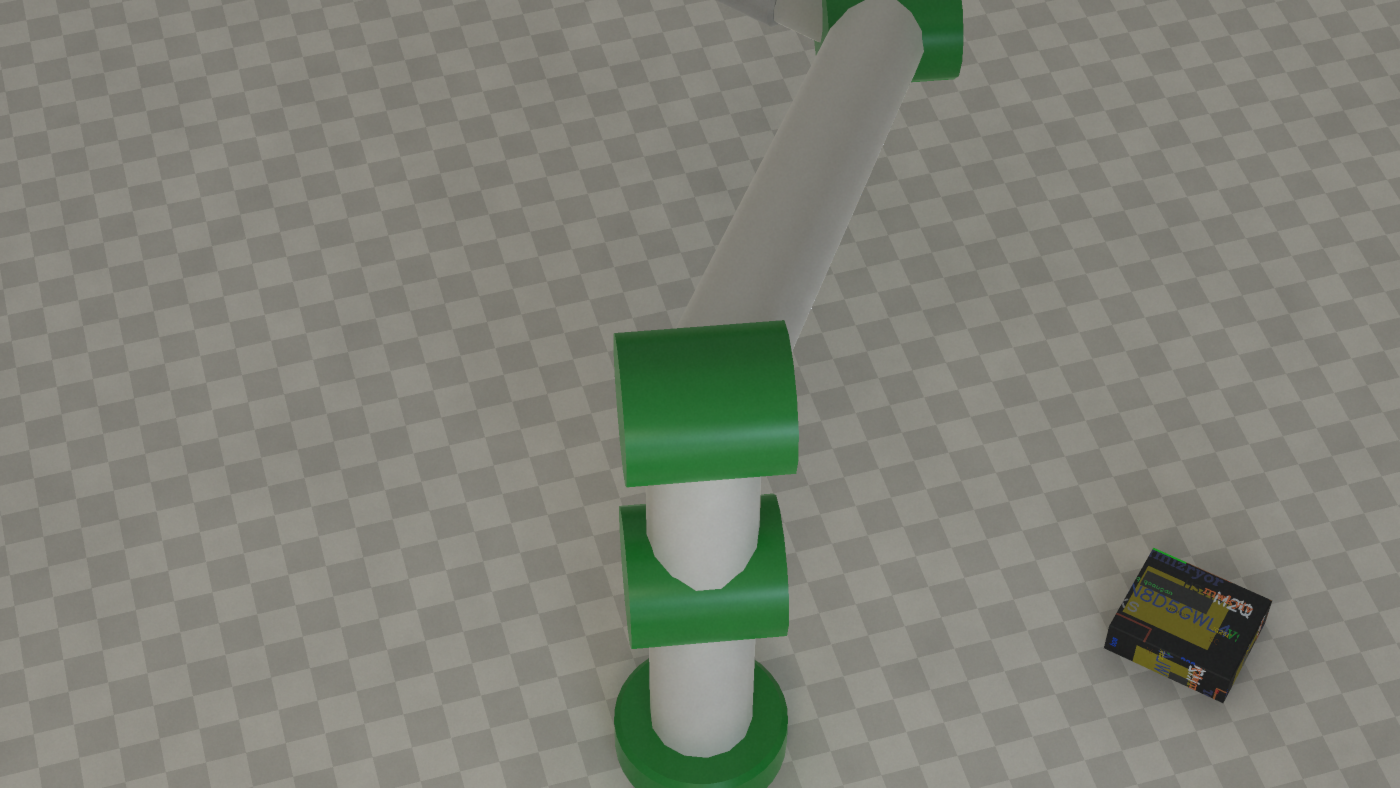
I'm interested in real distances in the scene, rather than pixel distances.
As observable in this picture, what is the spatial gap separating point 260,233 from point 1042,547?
2.062 feet

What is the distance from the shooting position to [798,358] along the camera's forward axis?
183.5 cm

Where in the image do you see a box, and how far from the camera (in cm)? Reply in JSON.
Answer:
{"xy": [1187, 624], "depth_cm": 166.1}

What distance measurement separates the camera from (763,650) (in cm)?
168.0

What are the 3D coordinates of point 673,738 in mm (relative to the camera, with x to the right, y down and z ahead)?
(-16, 213, 1582)

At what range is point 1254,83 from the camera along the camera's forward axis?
201.2 centimetres

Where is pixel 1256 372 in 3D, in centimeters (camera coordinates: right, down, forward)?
(39.9, -1.5, 182.9)

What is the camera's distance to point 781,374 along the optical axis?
4.354 feet

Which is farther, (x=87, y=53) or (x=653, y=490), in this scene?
(x=87, y=53)

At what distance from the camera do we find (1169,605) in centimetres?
167.0

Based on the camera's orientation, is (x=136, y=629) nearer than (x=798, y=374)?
Yes

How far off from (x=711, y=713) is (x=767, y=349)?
1.008 ft

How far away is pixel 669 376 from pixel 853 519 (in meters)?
0.450

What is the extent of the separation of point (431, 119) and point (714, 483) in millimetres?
702

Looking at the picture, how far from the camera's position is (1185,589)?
5.505 ft

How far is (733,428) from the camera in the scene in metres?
1.326

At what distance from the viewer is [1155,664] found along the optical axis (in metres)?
1.664

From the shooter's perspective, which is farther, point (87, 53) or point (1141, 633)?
point (87, 53)
